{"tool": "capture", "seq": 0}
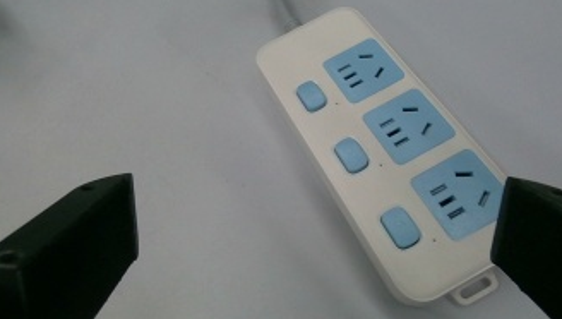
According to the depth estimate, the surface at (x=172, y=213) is 22 centimetres from the camera.
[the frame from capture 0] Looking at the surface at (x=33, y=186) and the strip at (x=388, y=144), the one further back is the surface at (x=33, y=186).
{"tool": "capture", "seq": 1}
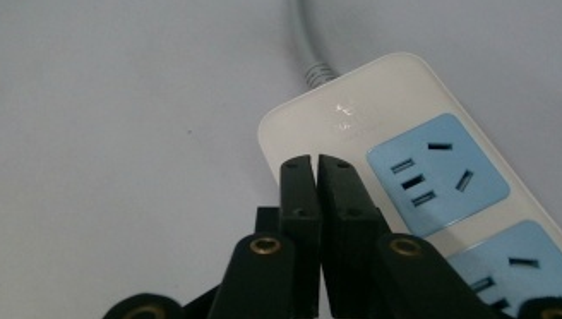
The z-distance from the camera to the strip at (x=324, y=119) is 14 centimetres.
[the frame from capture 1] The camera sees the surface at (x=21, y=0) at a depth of 25 centimetres.
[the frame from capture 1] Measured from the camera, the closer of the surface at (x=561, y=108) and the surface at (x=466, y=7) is the surface at (x=561, y=108).
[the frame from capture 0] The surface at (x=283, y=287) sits 19 centimetres from the camera.
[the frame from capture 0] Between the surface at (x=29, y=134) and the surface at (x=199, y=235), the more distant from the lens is the surface at (x=29, y=134).
